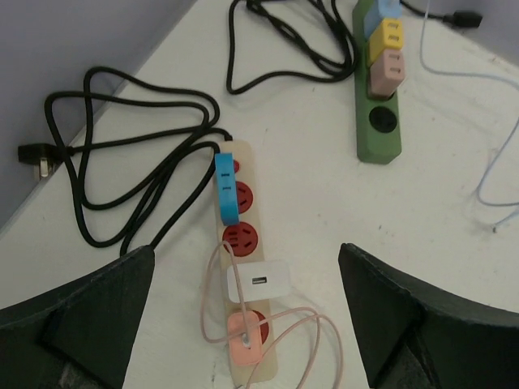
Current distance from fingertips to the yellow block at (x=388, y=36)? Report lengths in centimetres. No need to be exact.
34
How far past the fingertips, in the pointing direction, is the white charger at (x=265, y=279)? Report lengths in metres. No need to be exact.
0.05
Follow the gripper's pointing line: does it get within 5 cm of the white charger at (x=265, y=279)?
no
